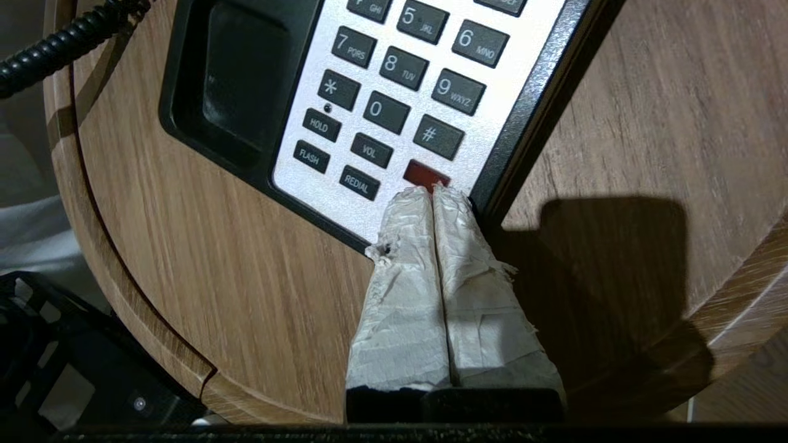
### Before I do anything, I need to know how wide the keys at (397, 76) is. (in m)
0.010 meters

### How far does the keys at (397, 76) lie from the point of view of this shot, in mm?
133 millimeters

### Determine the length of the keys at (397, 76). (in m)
0.015 meters

